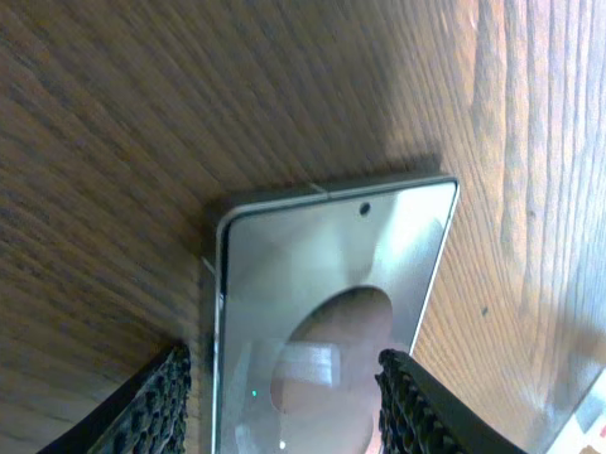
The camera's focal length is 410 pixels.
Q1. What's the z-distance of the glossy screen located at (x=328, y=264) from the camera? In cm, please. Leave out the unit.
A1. 10.3

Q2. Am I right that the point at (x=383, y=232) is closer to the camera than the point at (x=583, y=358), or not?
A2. Yes

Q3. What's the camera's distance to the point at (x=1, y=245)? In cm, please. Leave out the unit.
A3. 6.5

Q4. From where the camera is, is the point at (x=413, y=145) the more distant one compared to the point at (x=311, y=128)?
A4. Yes

